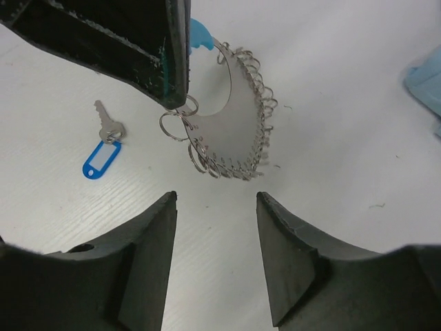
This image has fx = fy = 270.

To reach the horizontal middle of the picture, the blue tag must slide right.
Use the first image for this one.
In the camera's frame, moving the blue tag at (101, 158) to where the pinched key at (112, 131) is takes 9 mm right, 28 mm up and 5 mm forward.
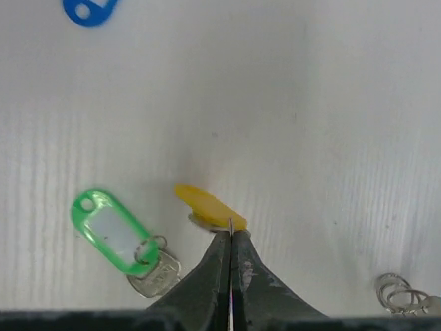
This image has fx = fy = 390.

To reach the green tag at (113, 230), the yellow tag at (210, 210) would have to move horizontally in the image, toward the left.
